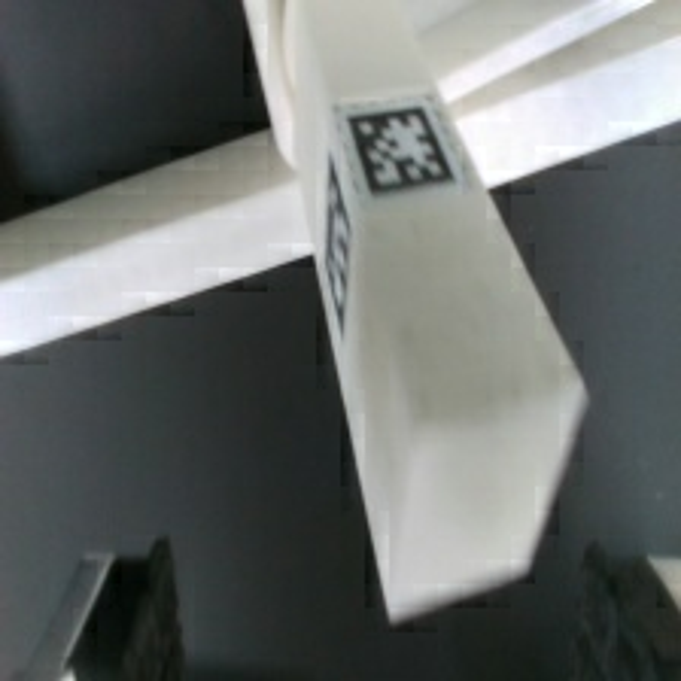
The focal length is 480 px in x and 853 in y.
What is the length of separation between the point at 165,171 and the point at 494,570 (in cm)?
17.0

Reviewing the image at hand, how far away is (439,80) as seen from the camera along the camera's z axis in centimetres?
17.7

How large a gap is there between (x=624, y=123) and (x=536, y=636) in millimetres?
260

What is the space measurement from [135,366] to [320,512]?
0.121 meters

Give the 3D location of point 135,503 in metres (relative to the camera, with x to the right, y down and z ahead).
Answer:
(-0.127, 0.057, 0.291)

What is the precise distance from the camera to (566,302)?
0.256m

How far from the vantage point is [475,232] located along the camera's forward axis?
99mm

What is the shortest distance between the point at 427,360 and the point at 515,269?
25mm

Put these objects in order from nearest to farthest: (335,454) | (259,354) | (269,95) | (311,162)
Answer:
(311,162) → (269,95) → (259,354) → (335,454)

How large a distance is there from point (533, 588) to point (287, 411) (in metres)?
0.202

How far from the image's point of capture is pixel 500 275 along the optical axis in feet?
0.304

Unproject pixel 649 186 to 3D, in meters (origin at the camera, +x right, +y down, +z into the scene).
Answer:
(0.147, -0.040, 0.233)

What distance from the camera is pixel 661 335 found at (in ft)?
0.883

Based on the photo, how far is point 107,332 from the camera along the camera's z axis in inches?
9.61

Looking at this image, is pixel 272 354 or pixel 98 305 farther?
pixel 272 354

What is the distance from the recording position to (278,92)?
0.564ft

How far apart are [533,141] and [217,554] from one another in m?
0.235

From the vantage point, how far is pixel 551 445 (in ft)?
0.275

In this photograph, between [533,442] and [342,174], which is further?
[342,174]

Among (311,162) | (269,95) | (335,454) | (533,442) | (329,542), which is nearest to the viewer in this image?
(533,442)

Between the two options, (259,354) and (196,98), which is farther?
(259,354)

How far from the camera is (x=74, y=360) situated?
249 mm

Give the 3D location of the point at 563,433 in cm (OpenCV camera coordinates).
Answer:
(3.8, 1.0, 8.3)
